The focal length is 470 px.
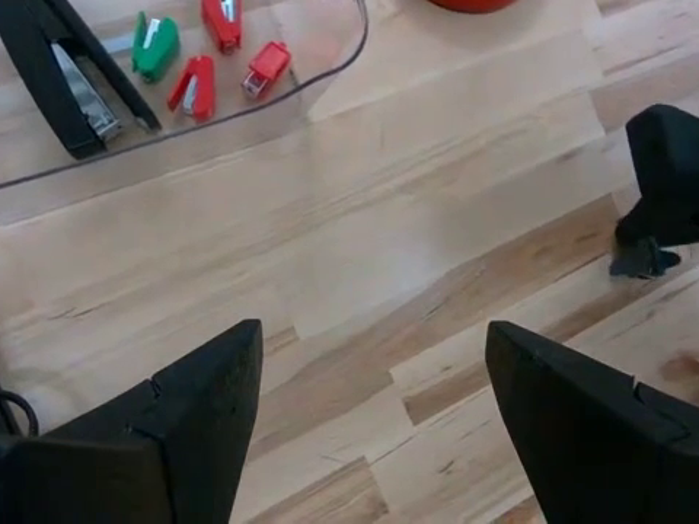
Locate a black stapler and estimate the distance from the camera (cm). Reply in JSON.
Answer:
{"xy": [67, 73], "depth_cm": 26.9}

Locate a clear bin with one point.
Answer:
(329, 66)

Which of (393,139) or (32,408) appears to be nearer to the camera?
(32,408)

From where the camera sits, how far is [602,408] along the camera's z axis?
68 mm

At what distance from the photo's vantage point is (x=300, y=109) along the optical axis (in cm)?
33.1

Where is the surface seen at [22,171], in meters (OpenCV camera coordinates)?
(-0.203, -0.056, 0.283)

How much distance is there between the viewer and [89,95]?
0.271 meters

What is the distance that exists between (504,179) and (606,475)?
1.062 feet

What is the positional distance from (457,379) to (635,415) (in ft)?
0.947

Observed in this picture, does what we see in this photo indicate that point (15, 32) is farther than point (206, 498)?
Yes

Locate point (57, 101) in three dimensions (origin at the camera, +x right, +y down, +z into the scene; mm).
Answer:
(-167, -92, 262)

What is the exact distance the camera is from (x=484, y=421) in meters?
0.346

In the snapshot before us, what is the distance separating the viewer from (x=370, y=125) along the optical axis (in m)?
0.343

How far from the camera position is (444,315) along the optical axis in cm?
34.5

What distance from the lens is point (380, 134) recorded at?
344 mm

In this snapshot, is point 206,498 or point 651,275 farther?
point 651,275

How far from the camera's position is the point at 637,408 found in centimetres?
6.7

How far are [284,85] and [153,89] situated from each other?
0.286 feet

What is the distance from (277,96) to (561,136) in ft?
0.744
